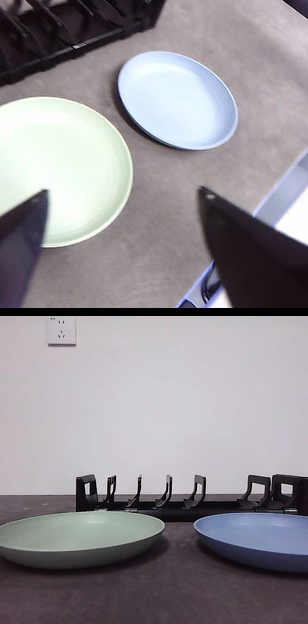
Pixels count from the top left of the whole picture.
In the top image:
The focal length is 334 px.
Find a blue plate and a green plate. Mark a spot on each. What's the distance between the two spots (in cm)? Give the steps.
Blue plate: at (177, 99), depth ≈ 55.1 cm
Green plate: at (44, 167), depth ≈ 41.6 cm
Gap in the image plane ≈ 21.0 cm
Depth gap = 55.1 - 41.6 = 13.5 cm
Straight-line distance = sqrt(gap in the image plane^2 + depth gap^2) = sqrt(21.0^2 + 13.5^2) = 25.0 cm
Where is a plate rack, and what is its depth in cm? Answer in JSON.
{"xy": [33, 23], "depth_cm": 53.5}
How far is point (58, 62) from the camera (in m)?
0.52
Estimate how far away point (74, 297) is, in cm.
34.2
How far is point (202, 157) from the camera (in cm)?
49.5
